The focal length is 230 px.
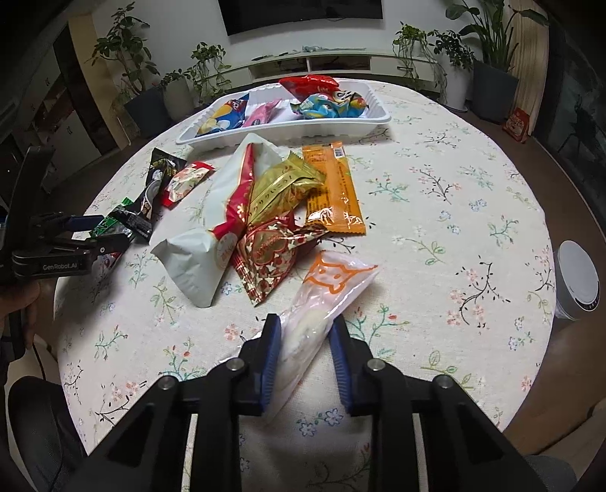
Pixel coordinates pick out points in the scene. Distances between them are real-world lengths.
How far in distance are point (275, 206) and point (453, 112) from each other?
2.06 meters

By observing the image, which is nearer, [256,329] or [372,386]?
[372,386]

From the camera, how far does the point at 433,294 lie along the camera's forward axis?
128mm

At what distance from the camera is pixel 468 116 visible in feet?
4.12

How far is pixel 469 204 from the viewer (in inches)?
6.40

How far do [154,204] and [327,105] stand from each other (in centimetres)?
23.1

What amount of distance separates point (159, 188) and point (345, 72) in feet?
6.21

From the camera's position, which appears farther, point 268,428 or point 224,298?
point 224,298

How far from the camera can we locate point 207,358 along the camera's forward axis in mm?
125

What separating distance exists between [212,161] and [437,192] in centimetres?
24.9

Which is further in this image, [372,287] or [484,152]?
[484,152]

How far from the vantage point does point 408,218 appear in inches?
6.40

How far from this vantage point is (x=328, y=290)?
12.5 cm

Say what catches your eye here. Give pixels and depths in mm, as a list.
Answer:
- white bag [212, 227]: 144 mm

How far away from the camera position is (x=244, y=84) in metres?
1.48

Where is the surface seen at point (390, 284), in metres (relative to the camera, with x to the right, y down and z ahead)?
(0.054, 0.014, 0.136)

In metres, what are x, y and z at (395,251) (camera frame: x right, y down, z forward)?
(0.062, -0.007, 0.149)

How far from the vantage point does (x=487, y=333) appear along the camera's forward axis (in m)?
0.11
